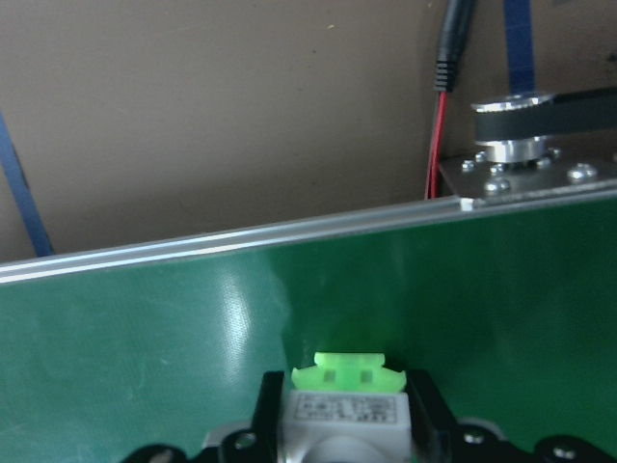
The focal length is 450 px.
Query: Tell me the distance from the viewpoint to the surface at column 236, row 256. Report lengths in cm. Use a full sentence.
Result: The z-distance from the camera to the surface at column 236, row 256 is 15.3 cm.
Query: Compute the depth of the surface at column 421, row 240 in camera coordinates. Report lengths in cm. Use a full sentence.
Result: The distance between the lens and the surface at column 421, row 240 is 14.3 cm.
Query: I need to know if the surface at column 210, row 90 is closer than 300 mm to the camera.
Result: yes
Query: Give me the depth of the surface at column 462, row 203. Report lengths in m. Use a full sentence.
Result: The camera sees the surface at column 462, row 203 at a depth of 0.142 m.
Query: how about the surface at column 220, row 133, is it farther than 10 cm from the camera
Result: yes
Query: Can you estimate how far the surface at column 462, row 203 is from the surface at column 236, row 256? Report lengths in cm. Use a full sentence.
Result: As the crow flies, the surface at column 236, row 256 to the surface at column 462, row 203 is 7.6 cm.
